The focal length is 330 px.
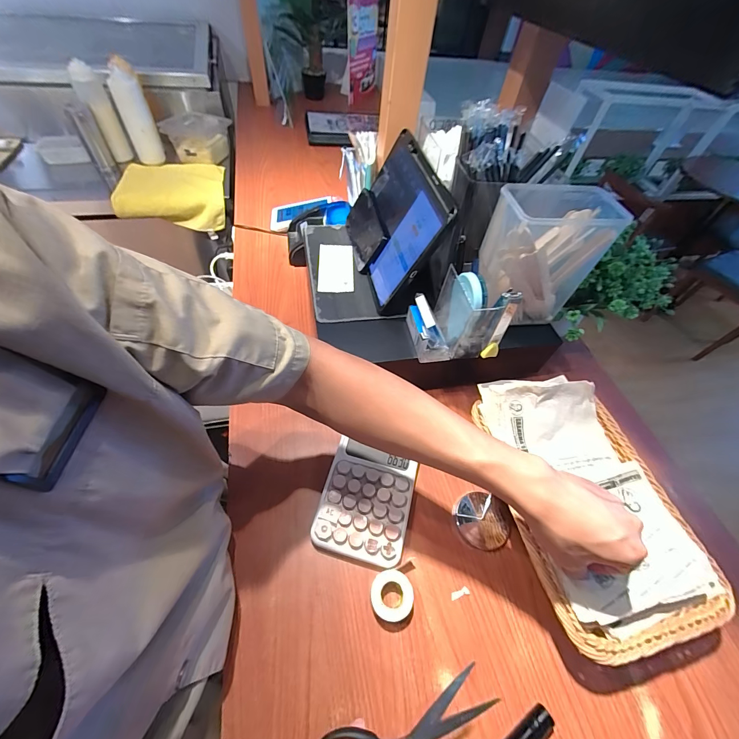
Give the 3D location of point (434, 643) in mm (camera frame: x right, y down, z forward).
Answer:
(69, 294, 351)

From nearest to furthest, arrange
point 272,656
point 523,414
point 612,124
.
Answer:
point 272,656
point 523,414
point 612,124

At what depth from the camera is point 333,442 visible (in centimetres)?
47.4

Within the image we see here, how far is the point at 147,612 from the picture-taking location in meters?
0.219

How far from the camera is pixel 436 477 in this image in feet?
1.480

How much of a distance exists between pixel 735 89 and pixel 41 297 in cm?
43.4

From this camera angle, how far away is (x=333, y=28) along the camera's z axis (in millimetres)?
1173

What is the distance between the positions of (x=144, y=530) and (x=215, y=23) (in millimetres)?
1691

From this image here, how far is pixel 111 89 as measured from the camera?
92.6 centimetres

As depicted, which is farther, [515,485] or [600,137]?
[600,137]

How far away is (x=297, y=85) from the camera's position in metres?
1.330

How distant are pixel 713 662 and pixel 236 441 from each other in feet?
2.027

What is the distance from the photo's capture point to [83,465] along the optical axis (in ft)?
0.616

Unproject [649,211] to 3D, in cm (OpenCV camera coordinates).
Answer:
(142.1, -79.9, 166.3)

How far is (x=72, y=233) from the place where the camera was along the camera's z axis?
181mm

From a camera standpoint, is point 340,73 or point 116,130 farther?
point 340,73

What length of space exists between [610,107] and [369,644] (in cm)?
241.9

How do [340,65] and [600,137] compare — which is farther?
[600,137]

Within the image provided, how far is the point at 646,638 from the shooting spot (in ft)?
1.036

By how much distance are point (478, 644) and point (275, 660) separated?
0.213 m

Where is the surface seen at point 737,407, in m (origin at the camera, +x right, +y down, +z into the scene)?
(2.006, 0.210, 1.790)

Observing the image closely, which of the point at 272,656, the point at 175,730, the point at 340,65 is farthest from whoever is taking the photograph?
the point at 340,65

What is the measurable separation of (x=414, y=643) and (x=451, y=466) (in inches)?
8.49
